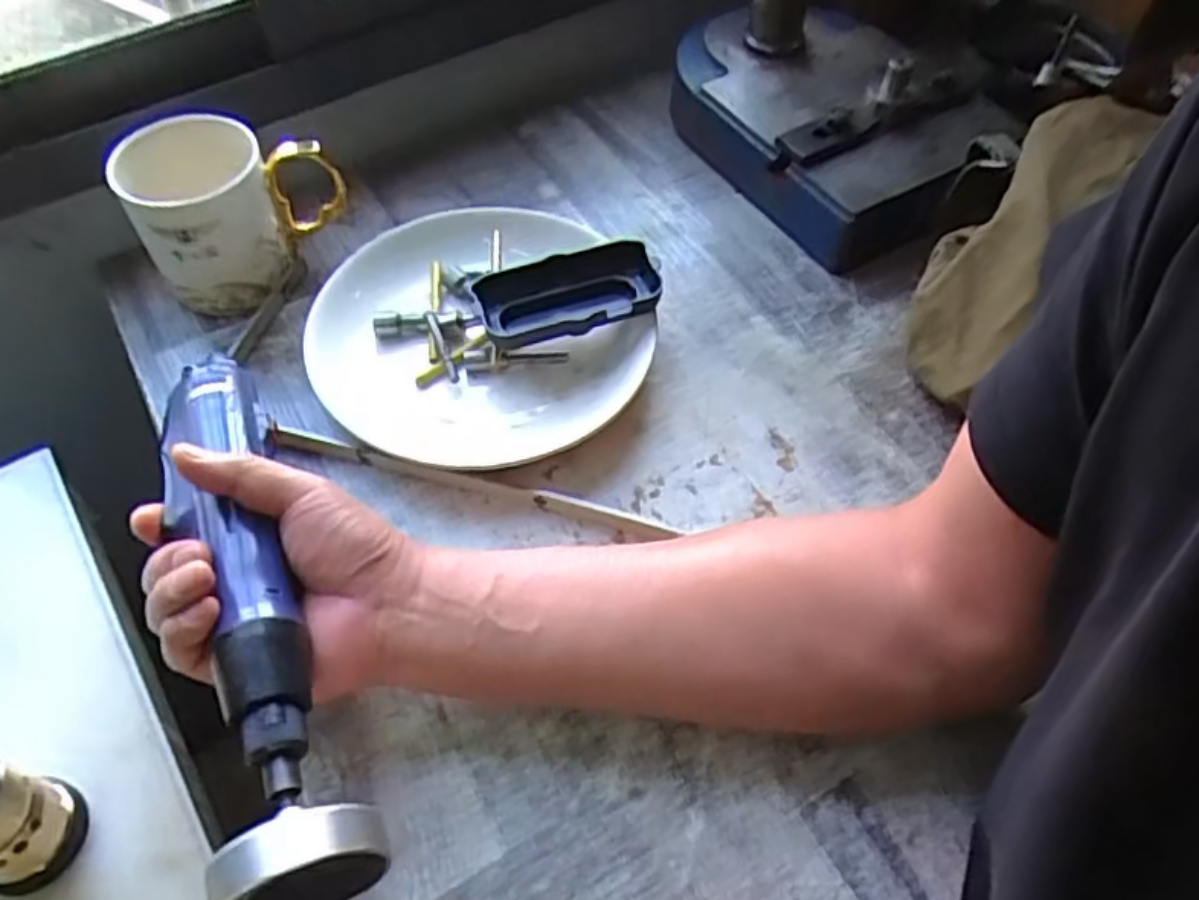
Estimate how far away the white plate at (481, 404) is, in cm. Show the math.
Edges: (302, 339), (657, 339)
Physical span ≈ 21.3 cm
Span in the image = 657 − 302 = 355 px
Focal length ≈ 860 px
Depth = focal length × physical span ÷ span in the image = 860 × 21.3 ÷ 355 = 51.6 cm
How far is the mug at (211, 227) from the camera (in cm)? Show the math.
Edges: (135, 129), (253, 309)
Physical span ≈ 13.5 cm
Span in the image = √((253 − 135)² + (309 − 129)²) = 215 px
Depth = focal length × physical span ÷ span in the image = 860 × 13.5 ÷ 215 = 54.0 cm
